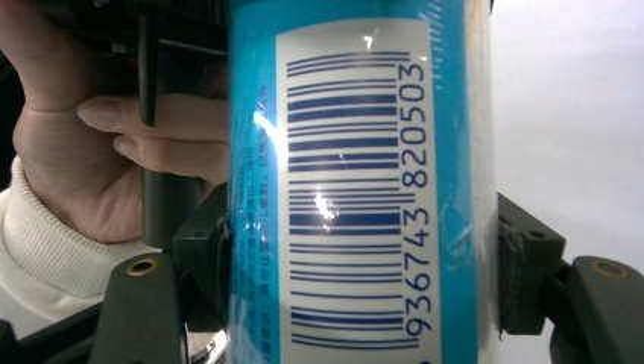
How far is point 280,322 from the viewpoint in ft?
0.191

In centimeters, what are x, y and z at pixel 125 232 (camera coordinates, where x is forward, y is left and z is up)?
(14.4, 8.6, -2.2)

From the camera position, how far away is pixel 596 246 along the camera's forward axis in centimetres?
17.0

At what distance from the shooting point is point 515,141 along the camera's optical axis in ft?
0.770

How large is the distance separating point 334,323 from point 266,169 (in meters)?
0.029

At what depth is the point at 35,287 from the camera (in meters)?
0.153

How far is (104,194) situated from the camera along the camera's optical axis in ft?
0.452

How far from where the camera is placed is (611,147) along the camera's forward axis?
0.635ft

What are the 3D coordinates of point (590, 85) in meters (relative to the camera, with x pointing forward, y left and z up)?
(0.225, -0.185, 0.067)

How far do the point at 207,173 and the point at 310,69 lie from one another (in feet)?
0.269

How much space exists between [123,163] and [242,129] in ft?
0.312

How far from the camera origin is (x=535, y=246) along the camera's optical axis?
0.219 ft

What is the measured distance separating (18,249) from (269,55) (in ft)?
0.523

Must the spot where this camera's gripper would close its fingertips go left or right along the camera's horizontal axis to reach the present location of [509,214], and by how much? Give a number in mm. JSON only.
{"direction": "right", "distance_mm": 35}

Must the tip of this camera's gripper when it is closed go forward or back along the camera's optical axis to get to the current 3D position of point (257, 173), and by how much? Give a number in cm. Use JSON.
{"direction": "back", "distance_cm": 5.1}

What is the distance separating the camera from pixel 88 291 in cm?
15.6

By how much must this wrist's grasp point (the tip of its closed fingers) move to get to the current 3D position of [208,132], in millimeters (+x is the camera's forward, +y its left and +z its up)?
(8, 50, 27)

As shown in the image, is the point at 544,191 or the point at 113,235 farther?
the point at 544,191

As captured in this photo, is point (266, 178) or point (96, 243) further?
point (96, 243)

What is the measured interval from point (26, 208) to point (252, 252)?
13.5 centimetres

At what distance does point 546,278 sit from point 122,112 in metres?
0.128

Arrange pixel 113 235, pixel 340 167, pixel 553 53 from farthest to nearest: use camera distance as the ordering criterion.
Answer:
pixel 553 53, pixel 113 235, pixel 340 167

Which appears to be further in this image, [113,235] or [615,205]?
[615,205]

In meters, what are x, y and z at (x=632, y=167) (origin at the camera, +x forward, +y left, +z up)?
(0.181, -0.172, 0.008)

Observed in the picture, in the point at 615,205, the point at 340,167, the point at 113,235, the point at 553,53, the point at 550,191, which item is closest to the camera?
the point at 340,167

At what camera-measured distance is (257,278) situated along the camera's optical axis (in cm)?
6.1

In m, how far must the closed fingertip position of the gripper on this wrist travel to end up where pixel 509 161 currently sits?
0.171
